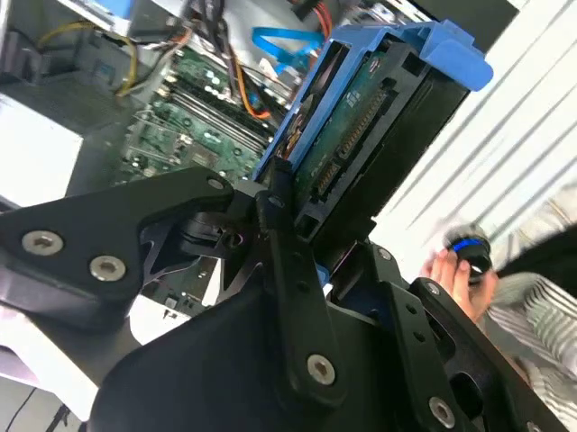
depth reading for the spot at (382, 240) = 56.1 centimeters
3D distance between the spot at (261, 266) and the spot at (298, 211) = 4.1 centimeters
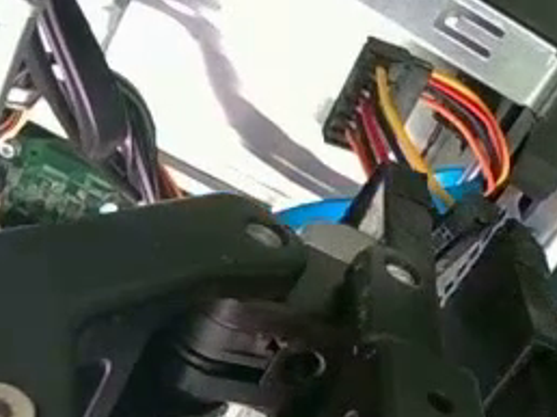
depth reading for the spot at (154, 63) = 33.7 centimeters
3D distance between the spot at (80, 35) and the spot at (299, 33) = 13.6 centimeters
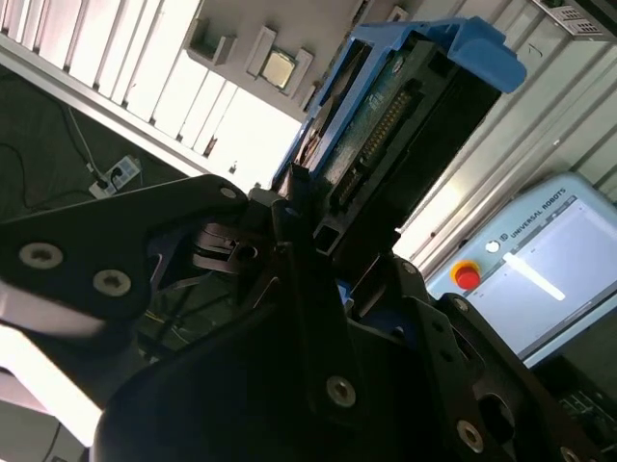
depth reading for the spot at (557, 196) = 45.3 centimeters
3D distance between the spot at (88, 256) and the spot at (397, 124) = 8.7 centimeters
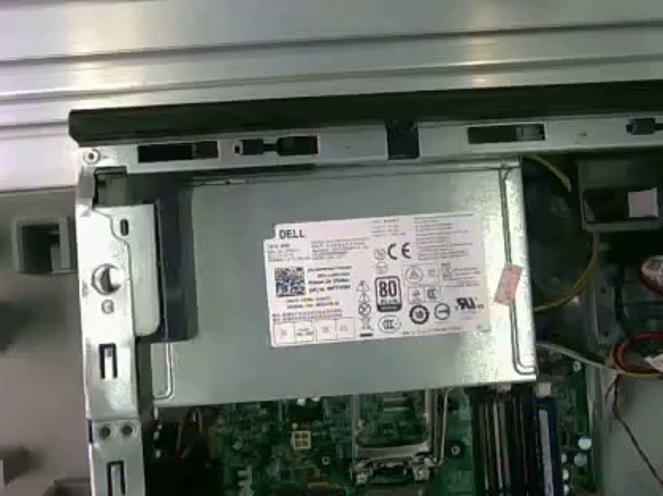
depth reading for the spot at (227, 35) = 38.9 centimeters
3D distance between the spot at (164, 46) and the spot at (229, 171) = 20.6 centimeters
